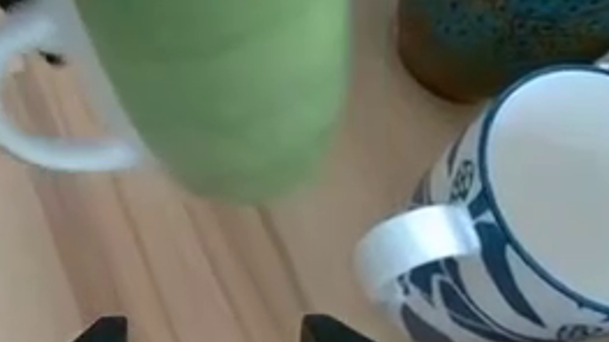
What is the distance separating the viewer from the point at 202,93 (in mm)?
209

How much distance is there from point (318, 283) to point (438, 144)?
9.6 cm

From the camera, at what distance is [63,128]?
18.78 inches

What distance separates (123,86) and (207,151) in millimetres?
34

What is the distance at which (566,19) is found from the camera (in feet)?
1.02

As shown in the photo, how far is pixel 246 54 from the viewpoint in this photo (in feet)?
0.66

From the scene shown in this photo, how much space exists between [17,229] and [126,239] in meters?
0.07

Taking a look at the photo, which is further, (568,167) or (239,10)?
(568,167)

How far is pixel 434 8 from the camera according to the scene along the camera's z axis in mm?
340

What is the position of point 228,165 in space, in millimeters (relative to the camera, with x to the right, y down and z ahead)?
(-25, -2, 239)

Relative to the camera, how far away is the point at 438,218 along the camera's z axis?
0.24 metres

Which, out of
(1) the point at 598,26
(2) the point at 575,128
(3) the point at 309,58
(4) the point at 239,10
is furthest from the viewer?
(1) the point at 598,26

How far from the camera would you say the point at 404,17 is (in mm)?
366

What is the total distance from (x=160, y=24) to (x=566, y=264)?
0.14 m

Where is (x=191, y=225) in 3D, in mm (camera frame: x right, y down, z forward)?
(-73, 35, 476)

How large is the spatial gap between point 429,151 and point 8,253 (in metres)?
0.25

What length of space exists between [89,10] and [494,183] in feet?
0.43

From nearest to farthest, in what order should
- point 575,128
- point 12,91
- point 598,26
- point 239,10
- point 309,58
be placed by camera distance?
point 239,10, point 309,58, point 575,128, point 598,26, point 12,91

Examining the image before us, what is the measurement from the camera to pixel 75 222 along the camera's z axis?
1.483 ft

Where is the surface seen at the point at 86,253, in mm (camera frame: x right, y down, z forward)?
(-134, 50, 446)

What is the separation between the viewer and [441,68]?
36.4cm

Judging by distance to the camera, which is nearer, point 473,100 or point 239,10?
point 239,10

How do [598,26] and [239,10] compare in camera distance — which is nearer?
[239,10]
